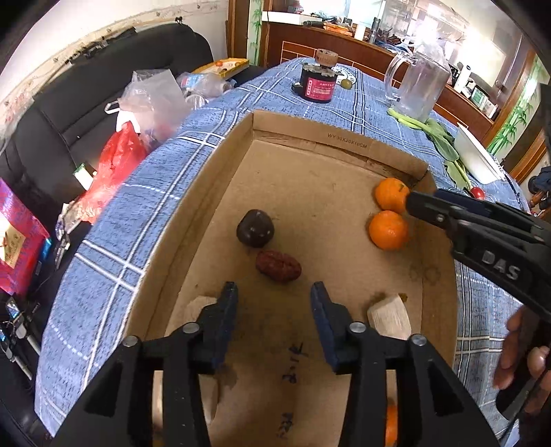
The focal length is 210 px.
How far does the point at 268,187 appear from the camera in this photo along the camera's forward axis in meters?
0.185

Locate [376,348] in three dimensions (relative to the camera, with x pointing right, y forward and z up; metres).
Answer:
(0.037, 0.062, -0.042)

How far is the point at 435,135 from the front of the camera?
277mm

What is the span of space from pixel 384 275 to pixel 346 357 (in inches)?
4.28

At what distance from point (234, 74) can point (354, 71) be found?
639 millimetres

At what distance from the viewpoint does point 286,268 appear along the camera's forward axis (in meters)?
0.134

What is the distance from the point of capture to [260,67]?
870 mm

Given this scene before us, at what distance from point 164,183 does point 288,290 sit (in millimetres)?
141

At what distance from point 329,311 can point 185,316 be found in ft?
0.273

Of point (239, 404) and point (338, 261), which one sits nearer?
point (239, 404)

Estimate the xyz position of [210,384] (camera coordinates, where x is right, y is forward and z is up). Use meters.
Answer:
(-0.037, 0.093, -0.088)

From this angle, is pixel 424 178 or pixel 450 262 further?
pixel 424 178

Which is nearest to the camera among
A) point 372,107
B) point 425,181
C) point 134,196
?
point 134,196

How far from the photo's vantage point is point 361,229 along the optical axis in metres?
0.172

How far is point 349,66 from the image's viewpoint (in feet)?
1.345

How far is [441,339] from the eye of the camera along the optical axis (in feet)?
0.352

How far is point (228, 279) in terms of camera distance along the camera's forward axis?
0.141 metres
